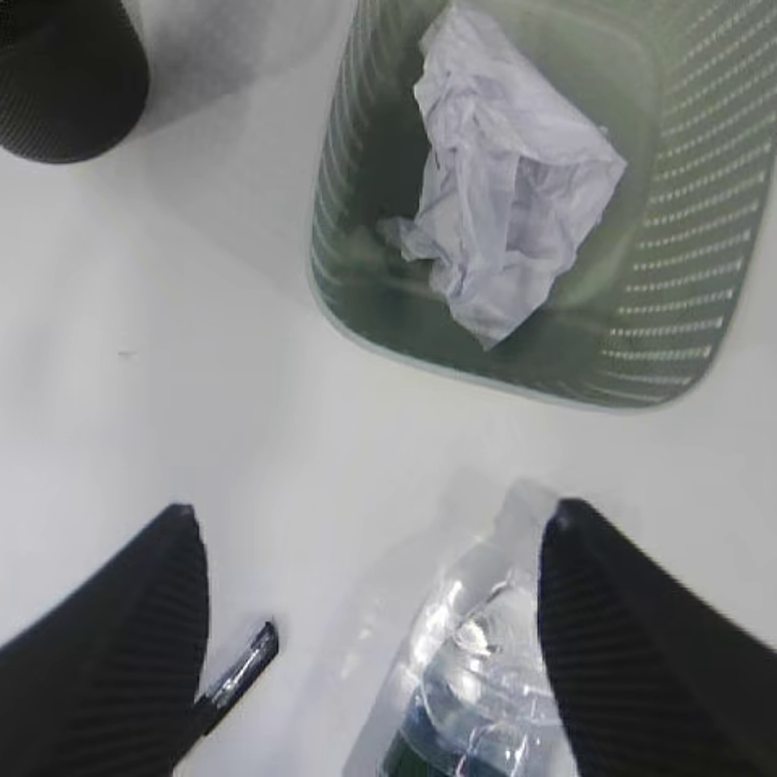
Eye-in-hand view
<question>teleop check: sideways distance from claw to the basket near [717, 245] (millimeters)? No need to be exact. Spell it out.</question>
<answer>one hundred thirty-three millimetres to the right</answer>
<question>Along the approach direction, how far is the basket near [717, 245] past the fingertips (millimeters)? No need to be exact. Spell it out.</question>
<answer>one hundred eighty-six millimetres</answer>
